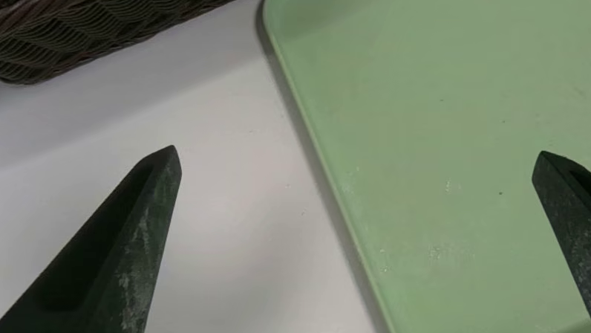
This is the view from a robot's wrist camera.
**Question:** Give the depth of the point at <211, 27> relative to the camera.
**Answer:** ~32.2 cm

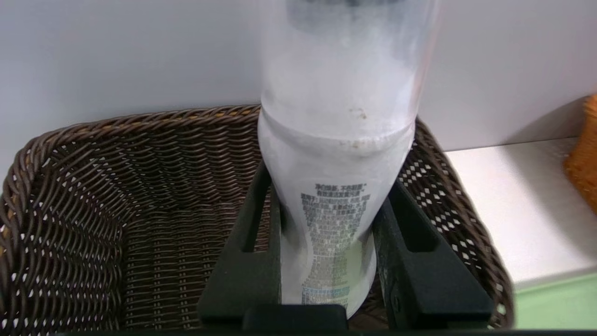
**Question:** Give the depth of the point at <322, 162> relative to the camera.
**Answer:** ~10.1 cm

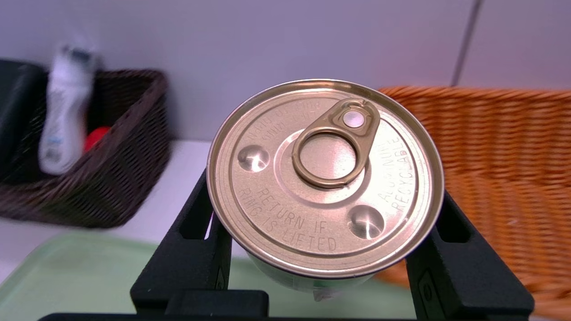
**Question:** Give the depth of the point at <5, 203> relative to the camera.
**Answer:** ~22.7 cm

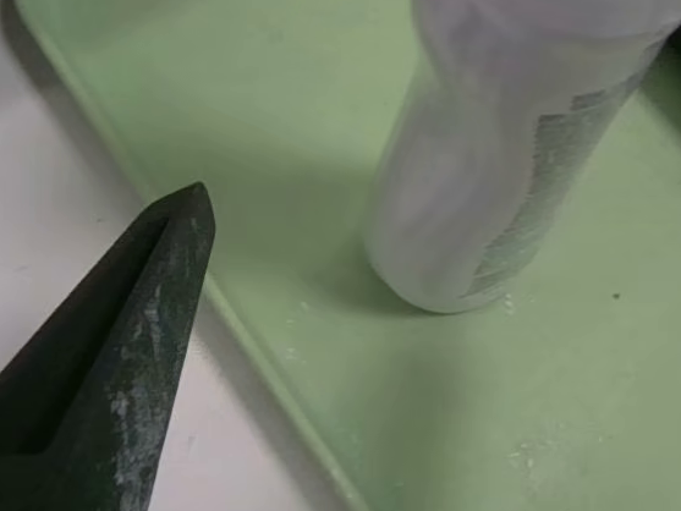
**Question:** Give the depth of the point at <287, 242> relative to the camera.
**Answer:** ~20.7 cm

